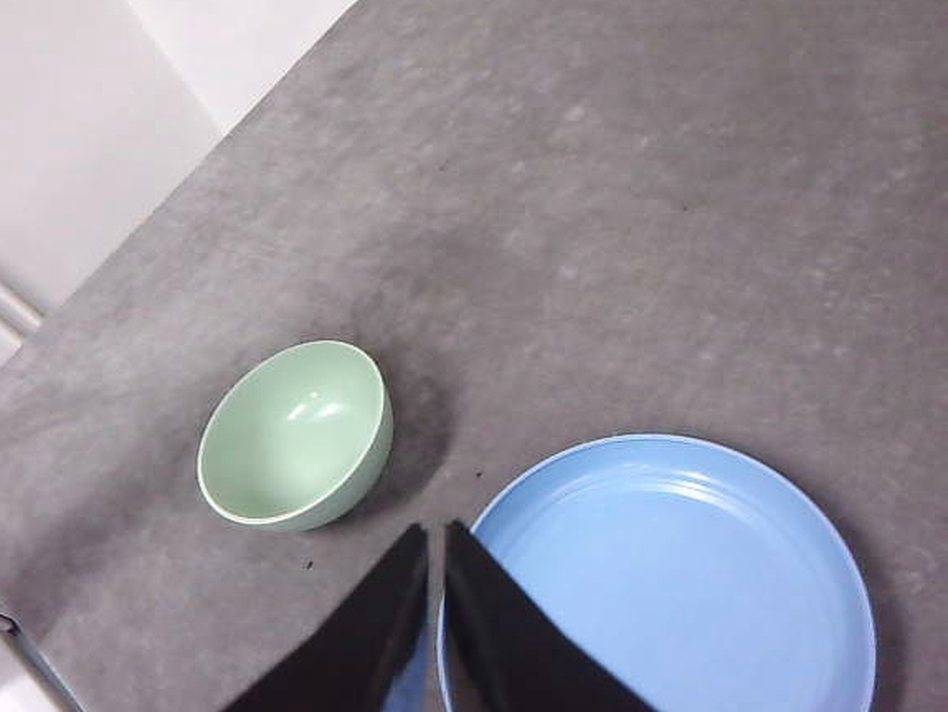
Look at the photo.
What's the green bowl @ 296,441's width, in centimetres? No need to be exact. Reply in plain English.
Answer: My estimate is 14 centimeters.
Which is closer: the blue plate @ 686,565, the green bowl @ 296,441? Reply in plain English.
Answer: The blue plate is the nearer one.
Between the green bowl @ 296,441 and the blue plate @ 686,565, what's the distance, in centimetres? No need to be exact. Reply in plain English.
Answer: Roughly 29 centimeters in a straight line.
